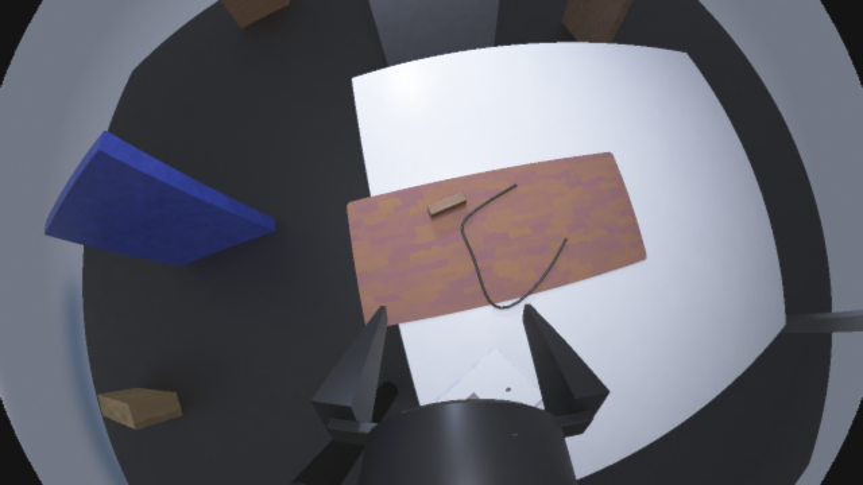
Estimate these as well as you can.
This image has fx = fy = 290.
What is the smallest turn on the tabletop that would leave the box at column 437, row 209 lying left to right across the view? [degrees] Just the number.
23
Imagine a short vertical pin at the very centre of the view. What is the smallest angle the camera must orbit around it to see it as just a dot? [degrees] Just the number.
12
